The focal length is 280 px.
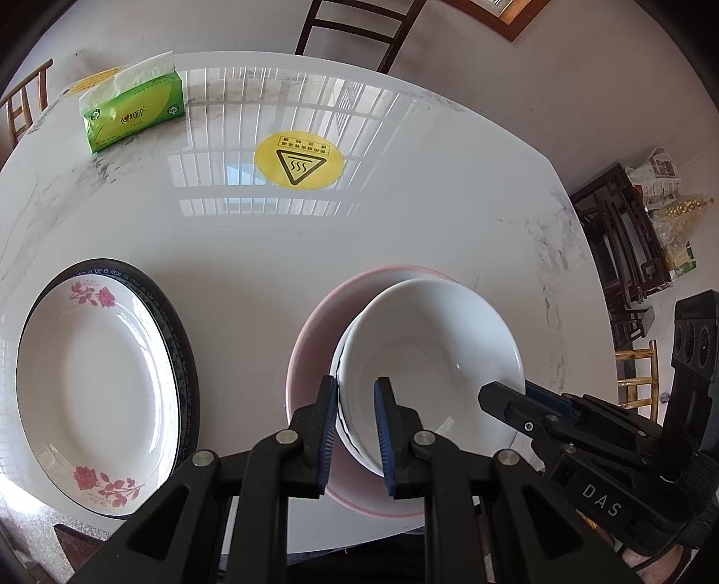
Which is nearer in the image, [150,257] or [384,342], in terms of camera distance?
[384,342]

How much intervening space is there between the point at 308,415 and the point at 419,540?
0.273 metres

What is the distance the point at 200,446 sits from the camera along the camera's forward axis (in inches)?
6.36

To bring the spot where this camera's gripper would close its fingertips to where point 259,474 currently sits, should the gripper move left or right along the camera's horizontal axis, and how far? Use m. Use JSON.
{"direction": "left", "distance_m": 0.025}

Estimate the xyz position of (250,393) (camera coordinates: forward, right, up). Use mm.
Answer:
(186, -77, -61)

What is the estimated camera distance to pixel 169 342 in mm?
143

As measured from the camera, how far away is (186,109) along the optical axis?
0.235m

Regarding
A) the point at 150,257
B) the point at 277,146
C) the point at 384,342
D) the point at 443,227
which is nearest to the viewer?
the point at 384,342

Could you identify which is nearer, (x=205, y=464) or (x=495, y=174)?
(x=205, y=464)

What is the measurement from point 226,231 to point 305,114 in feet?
0.673

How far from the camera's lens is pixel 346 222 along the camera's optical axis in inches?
10.09

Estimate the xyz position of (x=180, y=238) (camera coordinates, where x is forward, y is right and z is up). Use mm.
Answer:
(198, -150, 62)

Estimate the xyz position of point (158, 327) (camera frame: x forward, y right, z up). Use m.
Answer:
(0.138, -0.120, -0.010)

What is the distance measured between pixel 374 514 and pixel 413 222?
270 mm

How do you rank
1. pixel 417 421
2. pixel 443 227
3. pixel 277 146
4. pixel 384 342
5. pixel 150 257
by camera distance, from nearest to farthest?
pixel 417 421 → pixel 384 342 → pixel 150 257 → pixel 277 146 → pixel 443 227

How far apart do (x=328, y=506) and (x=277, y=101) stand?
459 mm

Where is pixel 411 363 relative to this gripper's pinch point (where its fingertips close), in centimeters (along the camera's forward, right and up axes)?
(3.6, 3.6, 0.2)

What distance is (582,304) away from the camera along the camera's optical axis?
393 millimetres

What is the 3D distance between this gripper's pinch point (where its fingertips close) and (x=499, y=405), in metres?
0.083

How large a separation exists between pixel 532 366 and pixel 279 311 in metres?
0.304

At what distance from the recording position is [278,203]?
238 millimetres

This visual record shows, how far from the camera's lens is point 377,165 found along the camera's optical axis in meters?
0.296

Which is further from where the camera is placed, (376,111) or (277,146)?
(376,111)

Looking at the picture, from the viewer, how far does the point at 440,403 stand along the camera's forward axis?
0.166 meters

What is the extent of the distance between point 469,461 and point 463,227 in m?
0.302

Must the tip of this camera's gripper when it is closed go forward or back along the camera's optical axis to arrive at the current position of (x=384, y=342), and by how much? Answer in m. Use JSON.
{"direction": "forward", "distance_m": 0.026}

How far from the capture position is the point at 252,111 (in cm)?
26.4
